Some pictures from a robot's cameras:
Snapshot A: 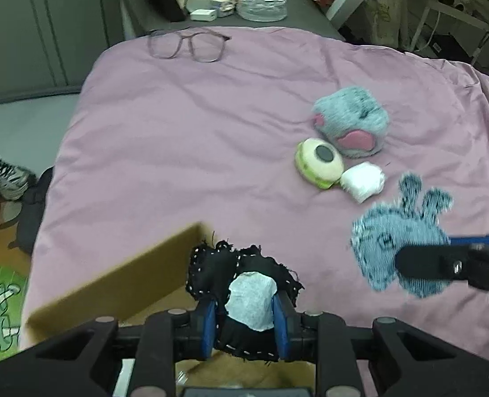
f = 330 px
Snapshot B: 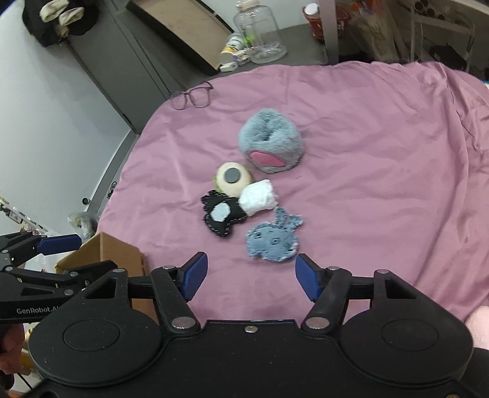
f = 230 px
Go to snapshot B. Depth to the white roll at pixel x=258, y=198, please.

0.29 meters

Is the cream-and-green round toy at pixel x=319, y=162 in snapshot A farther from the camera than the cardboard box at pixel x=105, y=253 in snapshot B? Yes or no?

yes

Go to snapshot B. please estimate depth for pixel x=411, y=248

0.20 meters

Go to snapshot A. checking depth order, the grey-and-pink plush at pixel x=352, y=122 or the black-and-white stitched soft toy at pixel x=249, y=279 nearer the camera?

the black-and-white stitched soft toy

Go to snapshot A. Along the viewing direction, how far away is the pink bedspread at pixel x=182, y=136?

0.41 meters

